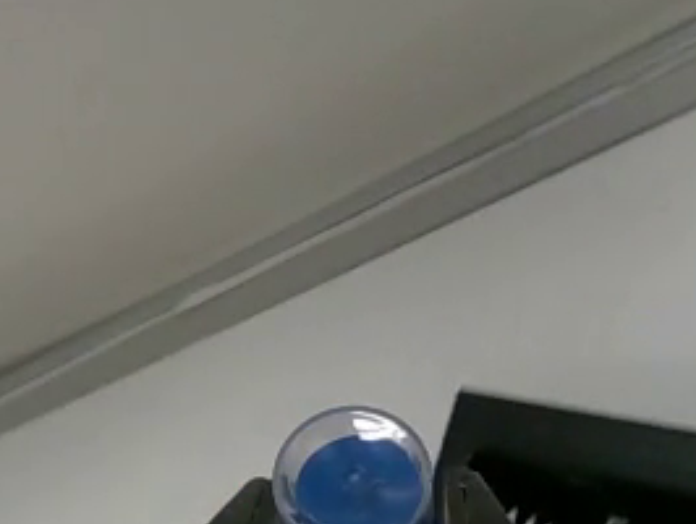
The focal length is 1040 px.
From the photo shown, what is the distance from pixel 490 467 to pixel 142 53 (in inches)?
9.22

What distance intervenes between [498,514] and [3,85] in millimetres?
359

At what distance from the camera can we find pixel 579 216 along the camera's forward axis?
0.440 m

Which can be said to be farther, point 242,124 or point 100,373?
point 100,373

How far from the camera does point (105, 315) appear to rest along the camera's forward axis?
0.599 metres

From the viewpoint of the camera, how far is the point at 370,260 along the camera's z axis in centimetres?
49.7

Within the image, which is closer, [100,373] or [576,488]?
[576,488]

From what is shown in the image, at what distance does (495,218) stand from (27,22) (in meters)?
0.207

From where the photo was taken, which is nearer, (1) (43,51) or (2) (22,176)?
(1) (43,51)

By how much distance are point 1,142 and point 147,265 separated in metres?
0.124

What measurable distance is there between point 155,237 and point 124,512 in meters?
0.141

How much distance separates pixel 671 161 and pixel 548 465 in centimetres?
20.4

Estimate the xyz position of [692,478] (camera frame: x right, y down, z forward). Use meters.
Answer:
(0.083, 0.052, 0.241)

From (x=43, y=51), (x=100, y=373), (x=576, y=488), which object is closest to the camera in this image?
(x=576, y=488)

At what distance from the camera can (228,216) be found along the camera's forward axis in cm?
53.6

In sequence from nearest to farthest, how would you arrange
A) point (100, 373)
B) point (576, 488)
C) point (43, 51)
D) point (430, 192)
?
1. point (576, 488)
2. point (43, 51)
3. point (430, 192)
4. point (100, 373)

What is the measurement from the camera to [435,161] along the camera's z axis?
505 millimetres

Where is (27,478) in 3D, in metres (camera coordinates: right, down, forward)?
(-0.177, 0.120, 0.573)

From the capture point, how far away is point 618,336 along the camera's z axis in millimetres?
408

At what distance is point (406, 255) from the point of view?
48.4 centimetres

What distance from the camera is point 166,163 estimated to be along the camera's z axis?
490 millimetres

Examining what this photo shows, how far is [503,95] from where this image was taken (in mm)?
487

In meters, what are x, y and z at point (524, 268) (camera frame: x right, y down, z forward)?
(0.076, 0.003, 0.445)
